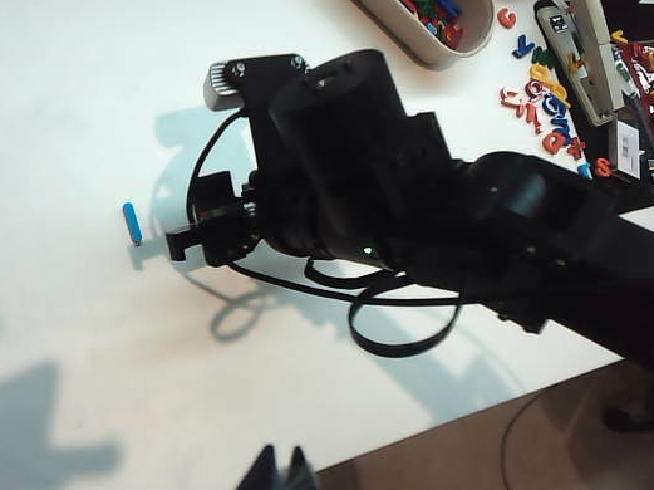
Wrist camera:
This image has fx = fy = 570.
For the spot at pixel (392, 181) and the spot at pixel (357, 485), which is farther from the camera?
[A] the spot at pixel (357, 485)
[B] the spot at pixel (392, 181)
A
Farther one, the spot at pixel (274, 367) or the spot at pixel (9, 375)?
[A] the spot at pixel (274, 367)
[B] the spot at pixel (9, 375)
A
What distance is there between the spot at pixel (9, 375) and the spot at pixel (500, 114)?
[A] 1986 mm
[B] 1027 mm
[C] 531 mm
C
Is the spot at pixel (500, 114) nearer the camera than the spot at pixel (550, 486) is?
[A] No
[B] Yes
B
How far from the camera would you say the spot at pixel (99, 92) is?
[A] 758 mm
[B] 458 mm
B
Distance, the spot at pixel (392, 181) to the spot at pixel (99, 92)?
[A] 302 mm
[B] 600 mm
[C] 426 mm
A
